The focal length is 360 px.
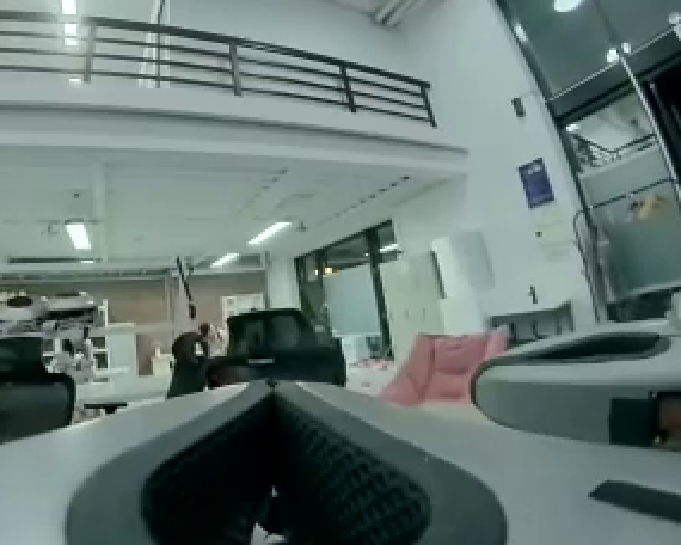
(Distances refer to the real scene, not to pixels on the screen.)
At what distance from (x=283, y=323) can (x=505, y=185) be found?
3582 millimetres

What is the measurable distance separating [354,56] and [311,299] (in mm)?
4519

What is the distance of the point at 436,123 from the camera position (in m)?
4.535

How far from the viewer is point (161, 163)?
254.4 cm

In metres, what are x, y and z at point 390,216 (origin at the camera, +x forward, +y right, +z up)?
(5.476, 0.774, 0.840)

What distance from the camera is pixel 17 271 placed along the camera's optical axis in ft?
6.743

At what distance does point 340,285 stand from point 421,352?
4.286 m

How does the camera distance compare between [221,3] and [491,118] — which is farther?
[491,118]

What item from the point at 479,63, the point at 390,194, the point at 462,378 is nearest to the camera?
the point at 462,378

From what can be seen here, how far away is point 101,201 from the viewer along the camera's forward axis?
10.269 ft

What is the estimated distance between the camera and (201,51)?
8.795 ft

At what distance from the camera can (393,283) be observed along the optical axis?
5.030 meters

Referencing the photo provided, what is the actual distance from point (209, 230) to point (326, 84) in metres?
2.976

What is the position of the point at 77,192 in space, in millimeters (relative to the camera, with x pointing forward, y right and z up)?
(3074, -2754, 781)

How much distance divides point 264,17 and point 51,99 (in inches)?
103.87

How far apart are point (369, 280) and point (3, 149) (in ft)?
17.372

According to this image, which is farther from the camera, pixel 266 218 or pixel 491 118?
pixel 266 218

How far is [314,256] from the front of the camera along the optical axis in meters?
7.056

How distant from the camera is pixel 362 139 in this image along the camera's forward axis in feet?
11.161

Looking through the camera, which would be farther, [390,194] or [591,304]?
[390,194]

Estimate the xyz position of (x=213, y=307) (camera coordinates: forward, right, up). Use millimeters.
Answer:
(7157, -2584, -771)

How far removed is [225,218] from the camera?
4.924 m

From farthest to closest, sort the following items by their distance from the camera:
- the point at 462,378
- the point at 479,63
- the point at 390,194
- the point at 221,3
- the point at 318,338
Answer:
1. the point at 390,194
2. the point at 479,63
3. the point at 221,3
4. the point at 462,378
5. the point at 318,338
